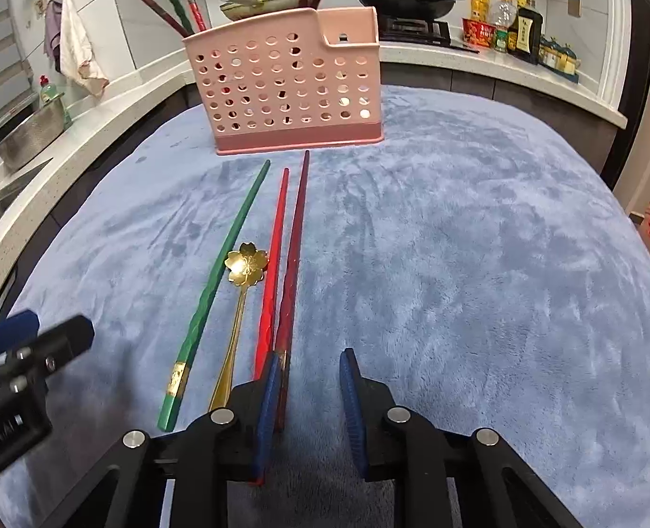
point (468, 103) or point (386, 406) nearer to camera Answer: Of point (468, 103) and point (386, 406), the shallower in depth is point (386, 406).
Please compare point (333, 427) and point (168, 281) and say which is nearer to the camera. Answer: Looking at point (333, 427) and point (168, 281), the camera sits closer to point (333, 427).
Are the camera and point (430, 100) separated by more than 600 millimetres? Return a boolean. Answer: False
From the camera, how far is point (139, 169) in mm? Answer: The photo places point (139, 169) at a depth of 319 millimetres.
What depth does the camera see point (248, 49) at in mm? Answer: Seen from the camera, point (248, 49) lies at a depth of 210 millimetres.
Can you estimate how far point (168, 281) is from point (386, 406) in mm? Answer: The distance of point (386, 406) from point (168, 281) is about 166 millimetres.
